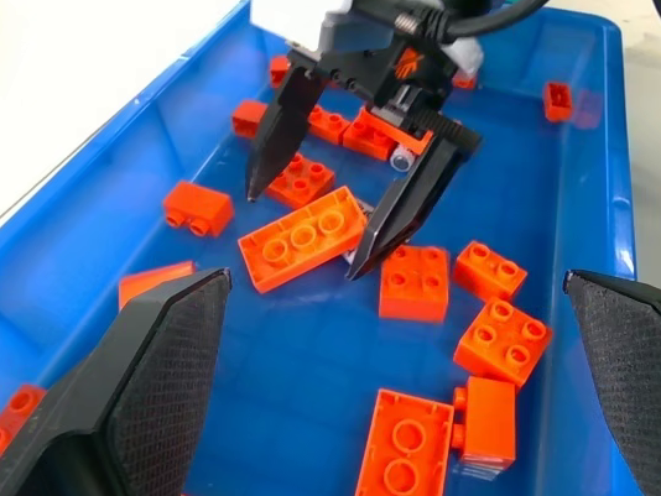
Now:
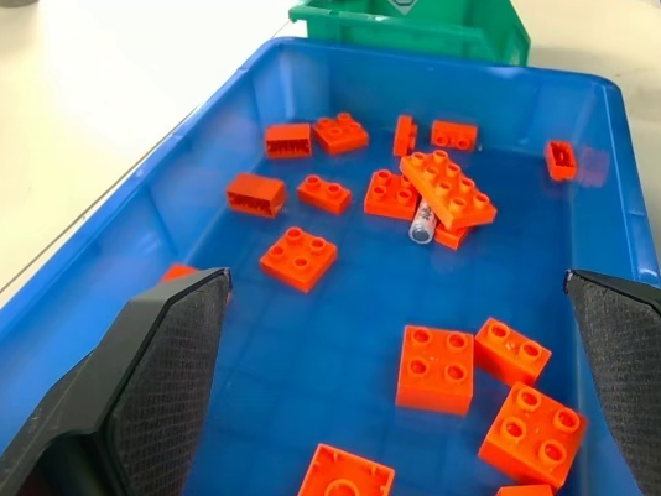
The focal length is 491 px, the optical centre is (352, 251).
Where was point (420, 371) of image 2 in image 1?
[399, 283]
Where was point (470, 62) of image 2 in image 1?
hidden
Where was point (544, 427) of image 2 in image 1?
[512, 335]
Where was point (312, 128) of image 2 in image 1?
hidden
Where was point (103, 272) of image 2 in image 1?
[115, 180]
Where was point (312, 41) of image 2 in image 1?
out of view
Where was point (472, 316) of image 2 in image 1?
[457, 240]
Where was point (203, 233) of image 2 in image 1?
[208, 154]
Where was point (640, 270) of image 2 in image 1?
[613, 196]
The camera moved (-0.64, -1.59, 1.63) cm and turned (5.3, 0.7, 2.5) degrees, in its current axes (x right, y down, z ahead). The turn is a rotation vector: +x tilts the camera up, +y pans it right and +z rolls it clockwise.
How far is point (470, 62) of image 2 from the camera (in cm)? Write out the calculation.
Match in image 1: hidden, so can't triangulate
Depth ~ 30.8 cm
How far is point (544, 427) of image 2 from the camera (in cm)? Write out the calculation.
Match in image 1: (512, 335)
Lens distortion: small
Corrected for the turn = (512, 335) rotated by (-5.3, -0.7, -2.5) degrees = (513, 375)
Disparity in y = 375 - 427 = -52 px
Pixels from centre = 375 - 251 = 124 px
Depth = (focal length * move down - pixels from centre * move ahead) / disparity = (491 * (-1.59) - 124 * 1.63) / (-52) = (-780.69 - 202.12) / (-52) = -982.81 / (-52) = 18.9 cm
